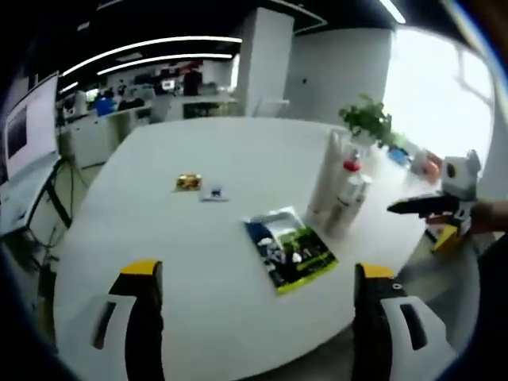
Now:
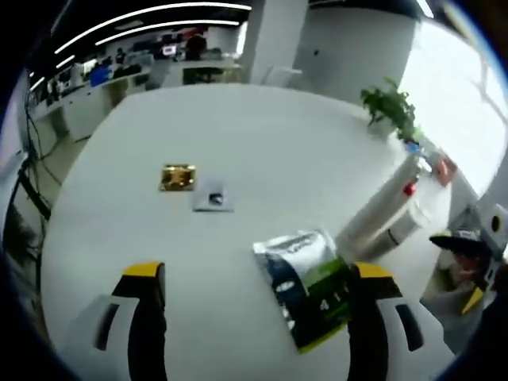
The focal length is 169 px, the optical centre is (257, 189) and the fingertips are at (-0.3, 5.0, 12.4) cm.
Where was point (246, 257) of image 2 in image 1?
[236, 225]
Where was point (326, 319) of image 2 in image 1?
[299, 269]
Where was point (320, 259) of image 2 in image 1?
[291, 226]
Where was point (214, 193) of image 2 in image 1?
[215, 190]
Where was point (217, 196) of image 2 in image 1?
[217, 192]
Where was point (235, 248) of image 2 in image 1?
[229, 220]
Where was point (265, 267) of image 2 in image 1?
[250, 230]
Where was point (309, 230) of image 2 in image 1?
[284, 209]
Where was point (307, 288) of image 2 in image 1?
[281, 244]
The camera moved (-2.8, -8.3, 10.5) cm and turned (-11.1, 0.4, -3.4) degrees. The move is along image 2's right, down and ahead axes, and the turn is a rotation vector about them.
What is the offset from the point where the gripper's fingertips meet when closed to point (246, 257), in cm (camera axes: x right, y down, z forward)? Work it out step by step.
Match in image 1: (236, 225)
Lens distortion: small
Without the rotation = (236, 225) rotated by (11.1, -0.4, 3.4) degrees = (234, 190)
Shift in y = 190 - 257 = -67 px
Pixels from centre = 190 - 189 = 1 px
Depth = (focal length · move down - pixels from centre · move ahead) / shift = (169 · (-8.3) - 1 · 10.5) / (-67) = (-1402.7 - 10.5) / (-67) = -1413.2 / (-67) = 21.1 cm
Right of the camera ≈ -1.5 cm
Down from the camera ≈ 9.0 cm
From the fingertips = (right, down, depth) - fingertips = (-1.5, 9.0, 21.1) - (-0.3, 5.0, 12.4) = (-1.2, 4.0, 8.7) cm
Would the fingertips close on that exact spot? no
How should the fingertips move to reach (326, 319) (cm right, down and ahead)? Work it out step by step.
Match in image 1: (299, 269)
Lens distortion: too large to triangulate
Depth by eye ≈ 15.0 cm
Right of the camera ≈ 8.5 cm
Down from the camera ≈ 16.1 cm
From the fingertips = (right, down, depth) - fingertips = (8.5, 16.1, 15.0) - (-0.3, 5.0, 12.4) = (8.8, 11.1, 2.6) cm
Would the fingertips close on that exact spot? no
